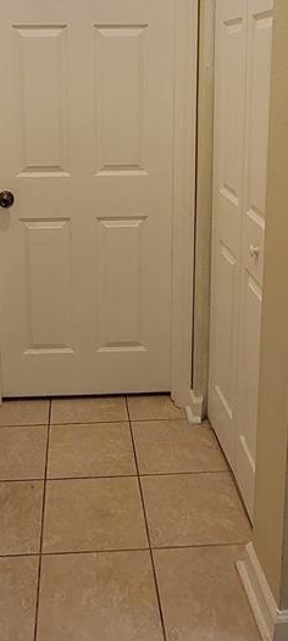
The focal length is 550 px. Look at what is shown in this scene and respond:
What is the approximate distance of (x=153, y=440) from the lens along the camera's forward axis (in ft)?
7.42

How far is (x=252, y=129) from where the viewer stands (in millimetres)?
1513

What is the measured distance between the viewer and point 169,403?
2.46 metres

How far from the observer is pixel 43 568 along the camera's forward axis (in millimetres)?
1762

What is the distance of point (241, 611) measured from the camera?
168cm

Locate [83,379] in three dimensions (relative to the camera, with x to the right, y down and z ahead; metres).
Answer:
(-0.26, 0.21, 2.44)

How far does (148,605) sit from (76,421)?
0.80 metres

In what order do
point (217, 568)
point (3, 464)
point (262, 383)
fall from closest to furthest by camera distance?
point (262, 383) → point (217, 568) → point (3, 464)

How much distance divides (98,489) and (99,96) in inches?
53.5

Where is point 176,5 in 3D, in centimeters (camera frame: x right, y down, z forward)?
(13, -113, 177)

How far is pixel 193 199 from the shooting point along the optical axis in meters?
2.05

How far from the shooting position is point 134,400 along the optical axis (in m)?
2.48

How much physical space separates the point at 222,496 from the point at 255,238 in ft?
2.92

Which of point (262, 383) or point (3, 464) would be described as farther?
point (3, 464)

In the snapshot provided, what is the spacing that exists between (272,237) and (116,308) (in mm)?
1118

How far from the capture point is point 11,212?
6.82ft

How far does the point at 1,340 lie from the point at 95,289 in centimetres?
44

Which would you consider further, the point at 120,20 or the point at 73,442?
the point at 73,442

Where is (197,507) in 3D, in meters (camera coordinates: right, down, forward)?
(0.16, 0.55, 1.98)

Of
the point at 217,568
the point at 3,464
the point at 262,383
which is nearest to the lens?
the point at 262,383

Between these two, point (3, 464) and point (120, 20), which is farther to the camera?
point (3, 464)

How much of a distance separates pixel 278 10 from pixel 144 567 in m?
1.52

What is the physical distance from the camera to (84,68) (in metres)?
1.85
